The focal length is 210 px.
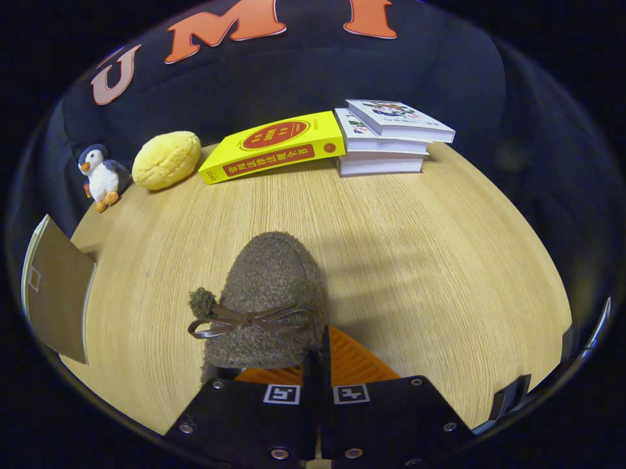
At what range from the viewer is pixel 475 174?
0.33m

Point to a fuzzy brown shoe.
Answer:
(267, 299)

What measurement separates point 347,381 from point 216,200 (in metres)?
0.34

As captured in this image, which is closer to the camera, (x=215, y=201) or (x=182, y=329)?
(x=182, y=329)

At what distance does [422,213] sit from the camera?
0.27 m

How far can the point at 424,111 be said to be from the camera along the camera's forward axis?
1.574 feet

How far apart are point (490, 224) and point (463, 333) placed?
0.20 m

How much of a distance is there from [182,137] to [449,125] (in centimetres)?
74.5

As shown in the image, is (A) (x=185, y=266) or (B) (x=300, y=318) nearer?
(B) (x=300, y=318)

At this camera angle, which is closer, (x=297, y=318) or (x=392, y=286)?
(x=297, y=318)

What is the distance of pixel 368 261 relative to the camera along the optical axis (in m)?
0.23

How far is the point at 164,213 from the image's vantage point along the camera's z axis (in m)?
0.33

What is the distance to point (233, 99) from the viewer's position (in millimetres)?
462

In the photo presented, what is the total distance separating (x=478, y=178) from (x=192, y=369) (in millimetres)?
572

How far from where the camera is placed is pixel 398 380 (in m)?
0.07

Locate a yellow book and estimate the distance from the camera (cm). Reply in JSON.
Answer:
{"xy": [273, 146], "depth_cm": 32.1}

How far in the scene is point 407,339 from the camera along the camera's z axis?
0.535ft

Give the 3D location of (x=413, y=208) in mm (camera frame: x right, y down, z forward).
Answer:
(139, -42, 273)

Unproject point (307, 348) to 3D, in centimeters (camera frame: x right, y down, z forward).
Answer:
(-0.3, 7.2, 10.2)
